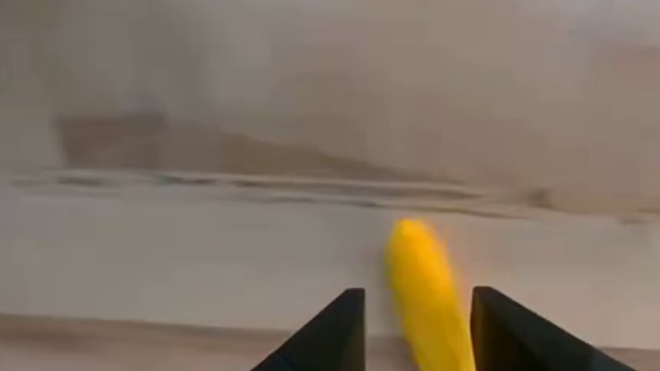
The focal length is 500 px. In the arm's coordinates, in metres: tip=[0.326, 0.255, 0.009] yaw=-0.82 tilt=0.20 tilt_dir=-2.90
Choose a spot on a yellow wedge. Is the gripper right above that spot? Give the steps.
Yellow wedge: pixel (420, 274)
Where the gripper would land: (427, 285)
Offset right in the picture ≈ -0.001 m
Offset up in the picture ≈ 0.002 m
Picture right, in the arm's axes = (cos(yaw), sin(yaw)) = (cos(-0.82), sin(-0.82)) = (0.682, -0.731)
Picture up, in the arm's axes = (-sin(yaw), cos(yaw)) = (0.731, 0.682)
Move = offset right × picture right + offset up × picture up = -0.001 × (0.682, -0.731) + 0.002 × (0.731, 0.682) = (0.001, 0.002) m
Target = tip + move = (0.326, 0.255) + (0.001, 0.002) = (0.327, 0.257) m
Length of the move = √(0.001² + 0.002²) = 0.002 m
Lined up (within 0.02 m)? 0.002 < 0.02, so yes
